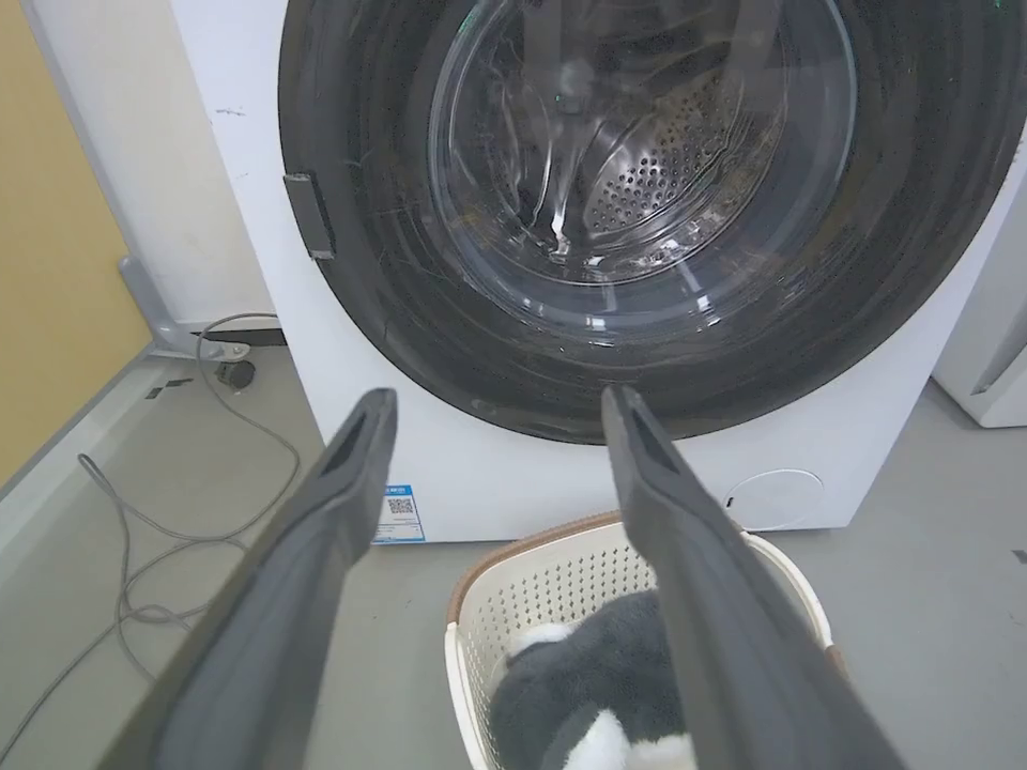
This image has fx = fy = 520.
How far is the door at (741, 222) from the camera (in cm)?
36.2
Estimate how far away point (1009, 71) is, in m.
0.293
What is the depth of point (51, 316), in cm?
80.0
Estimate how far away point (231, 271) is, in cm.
101.4
